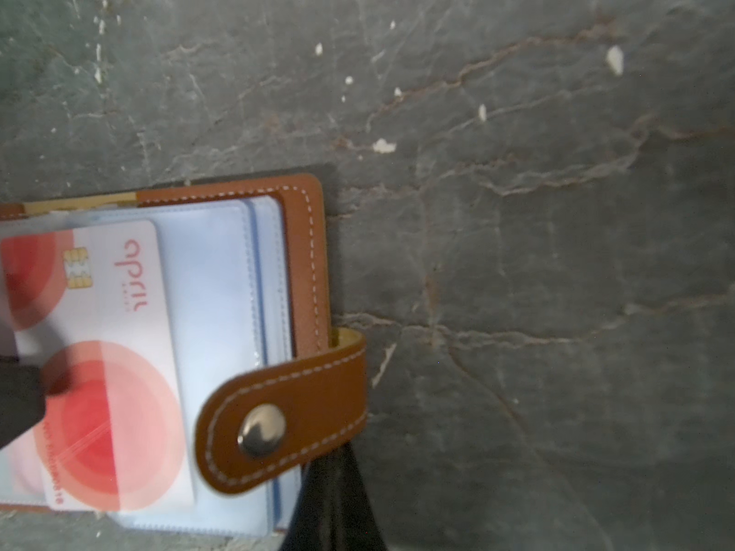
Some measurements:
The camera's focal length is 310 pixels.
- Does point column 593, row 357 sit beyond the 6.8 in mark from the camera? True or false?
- false
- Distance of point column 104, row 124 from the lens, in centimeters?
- That's 9.1 cm.
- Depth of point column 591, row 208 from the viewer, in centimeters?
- Looks like 8.8 cm.
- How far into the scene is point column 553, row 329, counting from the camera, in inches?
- Point column 553, row 329 sits about 3.6 in away.
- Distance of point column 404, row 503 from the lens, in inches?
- Maybe 3.9 in.
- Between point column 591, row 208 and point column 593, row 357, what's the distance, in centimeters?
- Estimated: 3.8 cm.
